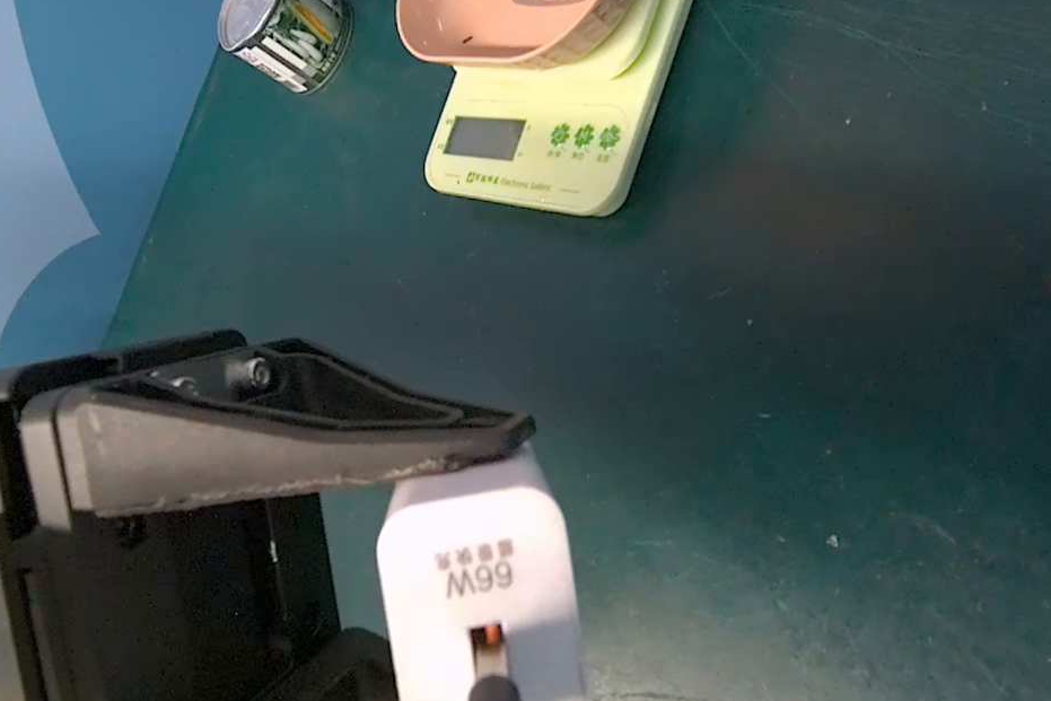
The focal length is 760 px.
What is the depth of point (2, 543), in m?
0.148
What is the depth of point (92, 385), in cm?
14.1
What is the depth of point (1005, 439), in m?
0.244
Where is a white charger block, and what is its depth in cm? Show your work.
Pixel: (471, 544)
Edge pixels: (391, 649), (579, 623)
Size in the image = √((579 - 391)² + (649 - 623)²) = 190 px
Real size ≈ 2.8 cm
Depth = focal length · real size / size in the image = 760 · 2.8 / 190 = 11.2 cm
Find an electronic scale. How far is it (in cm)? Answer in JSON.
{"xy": [537, 139], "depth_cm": 38.4}
